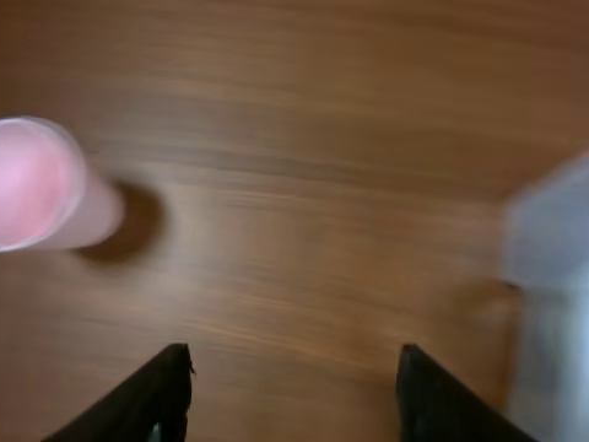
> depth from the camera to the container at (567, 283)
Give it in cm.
28.6 cm
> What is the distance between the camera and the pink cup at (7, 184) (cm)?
26.3 cm
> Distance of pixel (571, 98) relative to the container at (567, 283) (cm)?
14.6 cm
